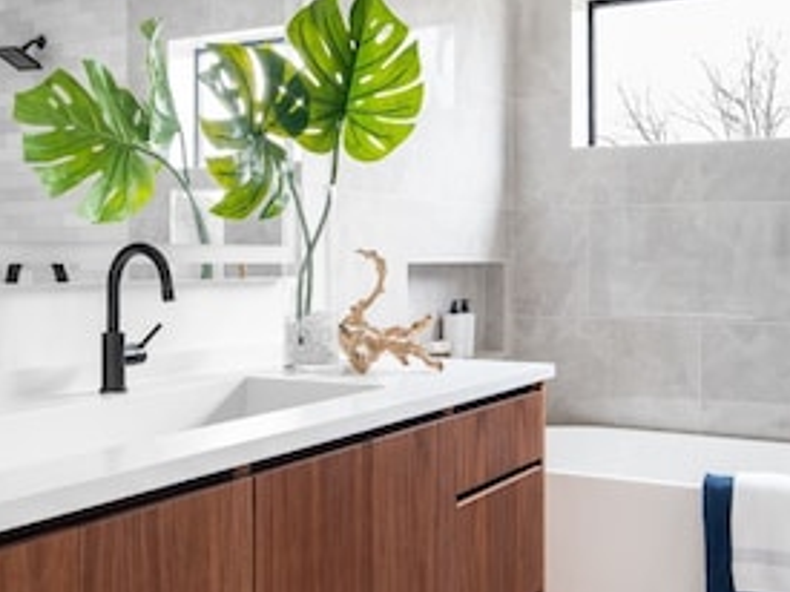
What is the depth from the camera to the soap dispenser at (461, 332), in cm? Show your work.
Opposite edges: (460, 297), (459, 358)
Physical span parallel to the image plane ≈ 19.7 cm
Apparent span = √((460 - 459)² + (358 - 297)²) = 61 px
Focal length ≈ 1070 px
Distance from the camera = focal length × physical span / apparent span = 1070 × 19.7 / 61 = 345.6 cm
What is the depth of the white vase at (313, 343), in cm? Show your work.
Opposite edges: (313, 310), (313, 368)
Physical span parallel to the image plane ≈ 12.4 cm
Apparent span = 368 - 310 = 58 px
Distance from the camera = focal length × physical span / apparent span = 1070 × 12.4 / 58 = 228.8 cm
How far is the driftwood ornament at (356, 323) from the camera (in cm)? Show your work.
Opposite edges: (363, 249), (363, 375)
Physical span parallel to the image plane ≈ 27.1 cm
Apparent span = 375 - 249 = 126 px
Distance from the camera = focal length × physical span / apparent span = 1070 × 27.1 / 126 = 230.1 cm
